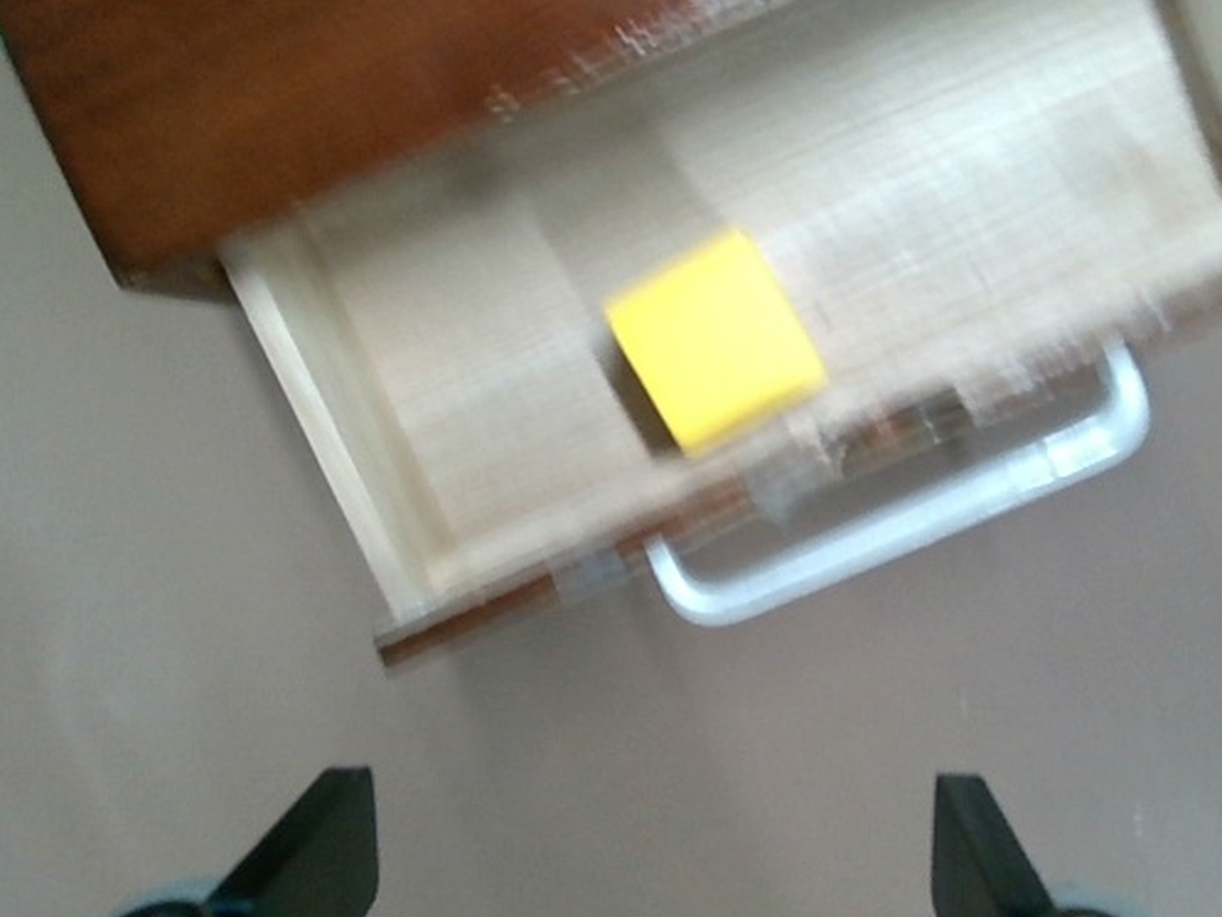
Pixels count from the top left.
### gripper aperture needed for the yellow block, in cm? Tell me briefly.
The width across the yellow block works out to 4.9 cm.

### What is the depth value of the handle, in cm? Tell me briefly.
The handle has a depth from the camera of 30.4 cm.

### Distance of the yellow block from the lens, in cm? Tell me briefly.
In camera coordinates, the yellow block has a depth of 28.6 cm.

